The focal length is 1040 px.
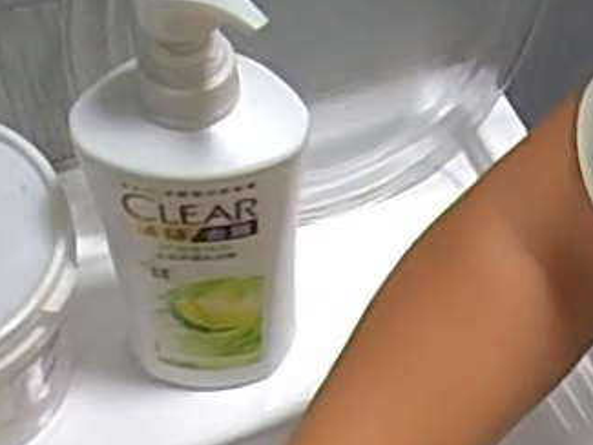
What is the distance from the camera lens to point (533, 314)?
354 mm

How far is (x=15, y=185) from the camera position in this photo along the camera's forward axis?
45.0 centimetres

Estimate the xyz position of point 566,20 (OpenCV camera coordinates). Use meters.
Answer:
(0.167, -0.125, 0.626)

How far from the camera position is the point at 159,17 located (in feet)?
1.105

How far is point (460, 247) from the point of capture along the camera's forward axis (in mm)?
365

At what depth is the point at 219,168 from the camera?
380 millimetres

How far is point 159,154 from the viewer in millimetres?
379

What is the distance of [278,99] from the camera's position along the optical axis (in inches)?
15.33

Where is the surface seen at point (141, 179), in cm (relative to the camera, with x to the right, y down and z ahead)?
(-5.6, -1.6, 38.3)

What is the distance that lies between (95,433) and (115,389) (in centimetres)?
2.4

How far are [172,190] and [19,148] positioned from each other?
102mm

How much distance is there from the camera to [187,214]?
396 mm

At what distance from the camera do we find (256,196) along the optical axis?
39.6cm

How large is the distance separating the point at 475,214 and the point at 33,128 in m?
0.264

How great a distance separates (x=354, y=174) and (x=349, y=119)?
1.25 inches

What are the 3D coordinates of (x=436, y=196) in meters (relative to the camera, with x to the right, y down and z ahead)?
(0.083, -0.016, 0.606)
